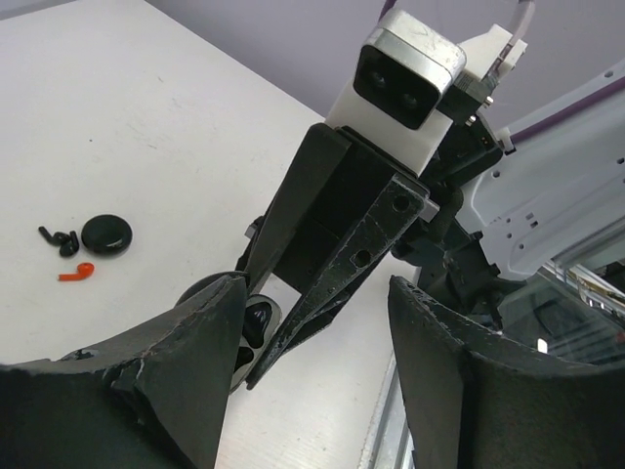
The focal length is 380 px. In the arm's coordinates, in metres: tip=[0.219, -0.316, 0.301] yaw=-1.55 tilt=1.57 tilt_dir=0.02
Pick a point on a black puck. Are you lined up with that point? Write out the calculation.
Black puck: pixel (107, 234)
Going straight down, the gripper lands at: (281, 326)
Error right in the picture ≈ -0.136 m
Error up in the picture ≈ 0.177 m
Picture right, in the arm's axes = (cos(yaw), sin(yaw)) = (cos(-1.55), sin(-1.55)) = (0.021, -1.000)
Picture up, in the arm's axes = (-sin(yaw), cos(yaw)) = (1.000, 0.021)
Move = error right × picture right + error up × picture up = -0.136 × (0.021, -1.000) + 0.177 × (1.000, 0.021) = (0.174, 0.140) m
Target = tip + move = (0.219, -0.316) + (0.174, 0.140) = (0.393, -0.176) m
Length of the move = √(0.174² + 0.140²) = 0.223 m
Lined up (within 0.02 m)? 0.223 ≥ 0.02, so no
